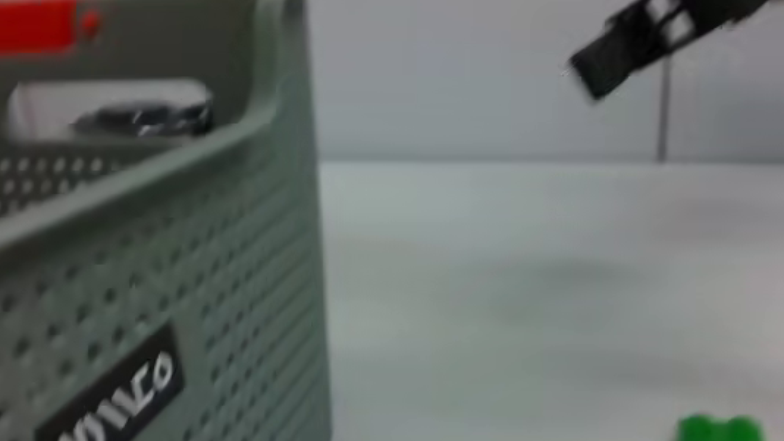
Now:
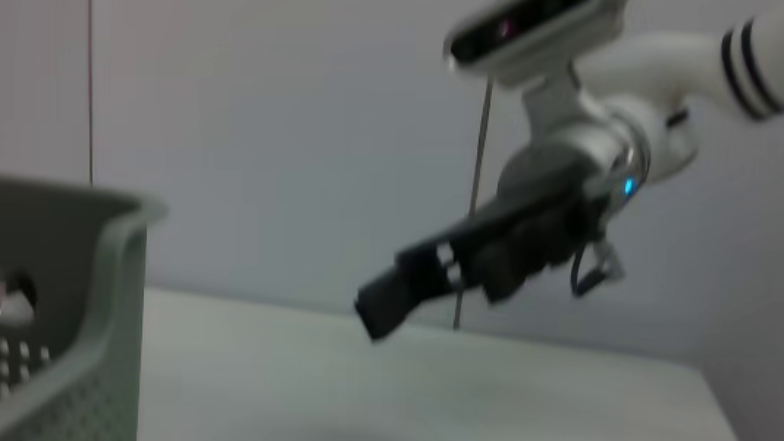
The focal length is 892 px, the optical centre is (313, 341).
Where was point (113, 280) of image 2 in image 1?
[281, 40]
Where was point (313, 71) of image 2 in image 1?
out of view
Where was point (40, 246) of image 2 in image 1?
[211, 54]
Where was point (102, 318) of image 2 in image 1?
[273, 82]
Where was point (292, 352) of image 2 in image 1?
[478, 197]
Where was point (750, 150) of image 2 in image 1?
out of view
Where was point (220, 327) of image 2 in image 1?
[402, 183]
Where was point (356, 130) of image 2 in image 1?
out of view
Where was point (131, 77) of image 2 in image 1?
out of view
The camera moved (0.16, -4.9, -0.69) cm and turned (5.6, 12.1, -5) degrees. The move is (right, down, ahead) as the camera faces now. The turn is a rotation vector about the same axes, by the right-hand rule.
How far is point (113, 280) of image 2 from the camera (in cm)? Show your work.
Match in image 1: (281, 40)
Lens distortion: small
Corrected for the turn = (281, 40) rotated by (-5.6, -12.1, 5) degrees = (115, 118)
Shift in y = 118 - 280 = -162 px
Pixels from centre = 118 - 341 = -223 px
Depth = (focal length * move down - pixels from centre * move ahead) / shift = (892 * (-4.9) - (-223) * (-0.69)) / (-162) = (-4370.8 - 153.87) / (-162) = -4524.67 / (-162) = 27.9 cm
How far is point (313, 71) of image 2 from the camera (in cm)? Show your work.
Match in image 1: out of view, so can't triangulate
Depth: about 83.7 cm
